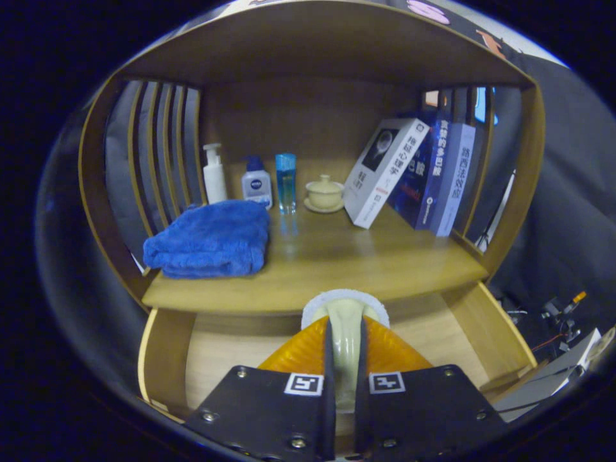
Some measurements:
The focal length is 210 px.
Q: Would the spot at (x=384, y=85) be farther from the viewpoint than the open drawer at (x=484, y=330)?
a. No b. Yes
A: b
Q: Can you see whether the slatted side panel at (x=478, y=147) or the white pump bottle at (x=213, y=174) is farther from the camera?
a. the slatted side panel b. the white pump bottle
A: b
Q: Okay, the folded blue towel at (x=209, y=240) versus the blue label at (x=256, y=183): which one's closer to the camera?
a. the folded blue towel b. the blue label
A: a
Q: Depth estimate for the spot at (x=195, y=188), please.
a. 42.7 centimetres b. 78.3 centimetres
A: a
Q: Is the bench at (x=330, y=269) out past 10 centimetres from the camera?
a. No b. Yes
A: b
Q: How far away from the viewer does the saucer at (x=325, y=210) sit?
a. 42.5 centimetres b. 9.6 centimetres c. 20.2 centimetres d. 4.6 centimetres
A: a
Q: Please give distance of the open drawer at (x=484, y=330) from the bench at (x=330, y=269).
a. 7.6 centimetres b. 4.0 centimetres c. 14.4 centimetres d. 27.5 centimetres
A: d
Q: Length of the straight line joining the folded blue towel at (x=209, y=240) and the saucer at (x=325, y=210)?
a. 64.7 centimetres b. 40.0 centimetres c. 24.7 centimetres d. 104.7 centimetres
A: c
